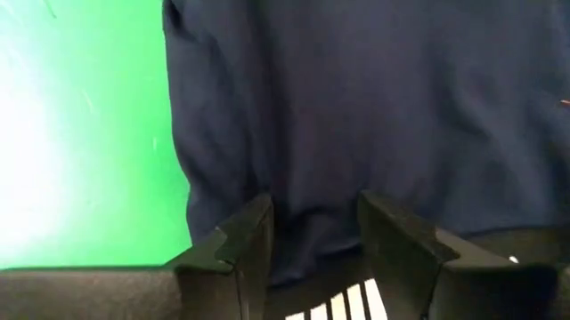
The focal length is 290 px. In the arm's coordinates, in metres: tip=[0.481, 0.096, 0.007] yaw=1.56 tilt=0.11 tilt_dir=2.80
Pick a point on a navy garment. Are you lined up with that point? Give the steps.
Navy garment: at (390, 97)
Where the gripper would land: (312, 207)
Offset right in the image ≈ 0.030 m
Offset up in the image ≈ 0.041 m
Image right, in the arm's axes = (cos(yaw), sin(yaw)) = (cos(1.56), sin(1.56)) = (0.011, 1.000)
Image up, in the arm's axes = (-sin(yaw), cos(yaw)) = (-1.000, 0.011)
Move = offset right × image right + offset up × image up = 0.030 × (0.011, 1.000) + 0.041 × (-1.000, 0.011) = (-0.041, 0.030) m
Goal = tip + move = (0.481, 0.096) + (-0.041, 0.030) = (0.440, 0.126) m
Distance to move = √((-0.041)² + 0.030²) = 0.051 m
Lined up (within 0.02 m)? 0.051 ≥ 0.02, so no
